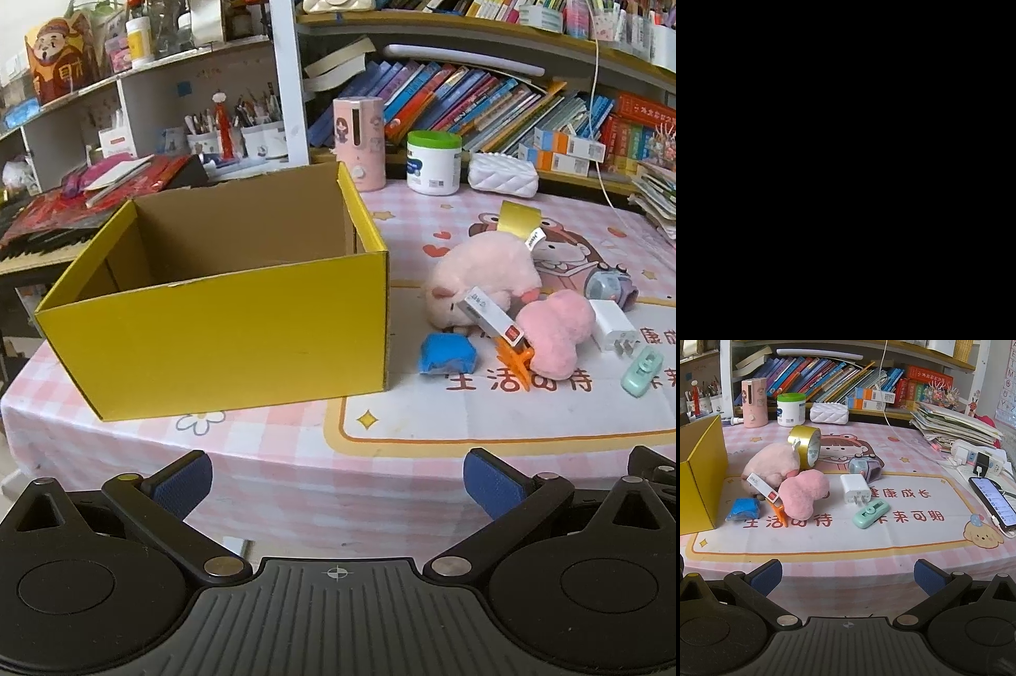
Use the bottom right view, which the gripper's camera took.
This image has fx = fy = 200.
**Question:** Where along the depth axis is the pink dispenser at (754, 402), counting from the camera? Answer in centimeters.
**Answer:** 52.2

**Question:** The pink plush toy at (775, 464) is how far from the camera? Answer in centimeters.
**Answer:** 28.8

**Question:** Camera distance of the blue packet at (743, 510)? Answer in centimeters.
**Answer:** 26.7

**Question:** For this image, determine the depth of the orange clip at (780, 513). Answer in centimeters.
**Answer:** 27.2

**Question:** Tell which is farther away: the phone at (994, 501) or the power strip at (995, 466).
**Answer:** power strip

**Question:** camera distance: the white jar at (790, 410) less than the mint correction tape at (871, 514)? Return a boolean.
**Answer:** False

